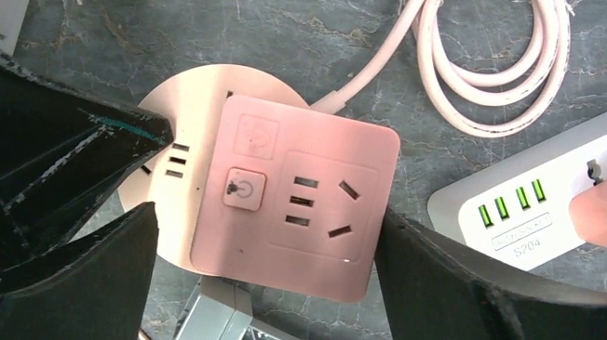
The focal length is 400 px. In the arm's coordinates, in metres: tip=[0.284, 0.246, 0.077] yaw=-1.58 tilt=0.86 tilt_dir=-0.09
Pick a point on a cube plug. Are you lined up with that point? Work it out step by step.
Cube plug: at (294, 196)
Going straight down, the gripper lands at: (263, 209)
Offset right in the picture ≈ 0.008 m
Offset up in the picture ≈ 0.007 m
Picture right, in the arm's axes = (cos(yaw), sin(yaw)) = (cos(-1.58), sin(-1.58)) = (-0.009, -1.000)
Picture up, in the arm's axes = (-sin(yaw), cos(yaw)) = (1.000, -0.009)
Move = offset right × picture right + offset up × picture up = 0.008 × (-0.009, -1.000) + 0.007 × (1.000, -0.009) = (0.007, -0.008) m
Goal = tip + move = (0.284, 0.246) + (0.007, -0.008) = (0.291, 0.238) m
Length of the move = √(0.007² + (-0.008)²) = 0.011 m
Lined up (within 0.02 m)? 0.011 < 0.02, so yes
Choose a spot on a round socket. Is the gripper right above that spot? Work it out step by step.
Round socket: at (201, 94)
Going straight down, the gripper lands at: (263, 209)
Offset right in the picture ≈ -0.025 m
Offset up in the picture ≈ 0.048 m
Picture right, in the arm's axes = (cos(yaw), sin(yaw)) = (cos(-1.58), sin(-1.58)) = (-0.009, -1.000)
Picture up, in the arm's axes = (-sin(yaw), cos(yaw)) = (1.000, -0.009)
Move = offset right × picture right + offset up × picture up = -0.025 × (-0.009, -1.000) + 0.048 × (1.000, -0.009) = (0.048, 0.025) m
Goal = tip + move = (0.284, 0.246) + (0.048, 0.025) = (0.332, 0.271) m
Length of the move = √(0.048² + 0.025²) = 0.054 m
Lined up (within 0.02 m)? 0.054 ≥ 0.02, so no
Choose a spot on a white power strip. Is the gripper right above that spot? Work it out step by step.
White power strip: at (546, 159)
Going straight down, the gripper lands at: (263, 209)
Offset right in the picture ≈ 0.150 m
Offset up in the picture ≈ 0.018 m
Picture right, in the arm's axes = (cos(yaw), sin(yaw)) = (cos(-1.58), sin(-1.58)) = (-0.009, -1.000)
Picture up, in the arm's axes = (-sin(yaw), cos(yaw)) = (1.000, -0.009)
Move = offset right × picture right + offset up × picture up = 0.150 × (-0.009, -1.000) + 0.018 × (1.000, -0.009) = (0.017, -0.150) m
Goal = tip + move = (0.284, 0.246) + (0.017, -0.150) = (0.301, 0.096) m
Length of the move = √(0.017² + (-0.150)²) = 0.151 m
Lined up (within 0.02 m)? 0.151 ≥ 0.02, so no
